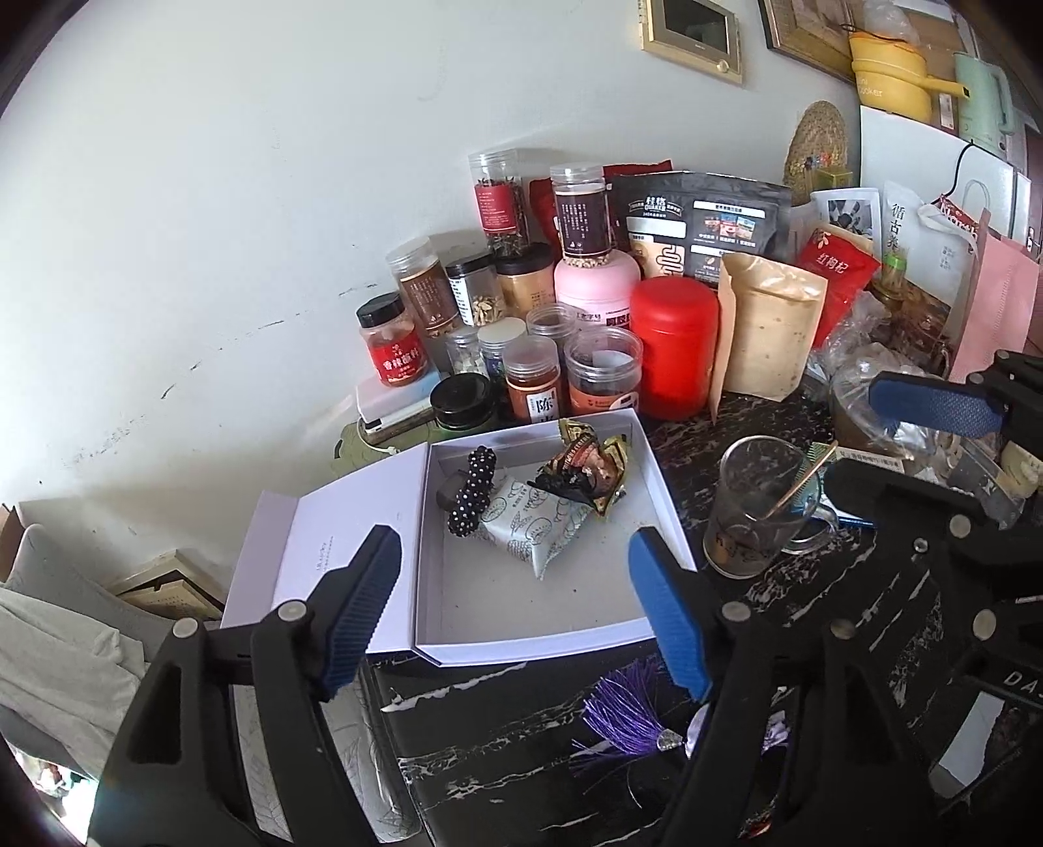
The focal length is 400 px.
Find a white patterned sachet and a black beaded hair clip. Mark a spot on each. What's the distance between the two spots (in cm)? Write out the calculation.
White patterned sachet: at (535, 525), depth ≈ 34.5 cm
Black beaded hair clip: at (473, 489), depth ≈ 37.0 cm
Offset in the image plane ≈ 6.3 cm
Depth offset = 37.0 - 34.5 = 2.5 cm
Distance = √(offset in the image plane² + depth offset²) = √(6.3² + 2.5²) = 6.8 cm
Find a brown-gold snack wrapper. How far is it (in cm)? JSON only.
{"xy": [587, 466], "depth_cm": 37.1}
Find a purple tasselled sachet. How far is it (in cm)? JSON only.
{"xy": [620, 717], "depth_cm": 24.2}
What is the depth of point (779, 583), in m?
0.293
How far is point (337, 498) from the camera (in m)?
0.436
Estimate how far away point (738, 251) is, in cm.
38.2
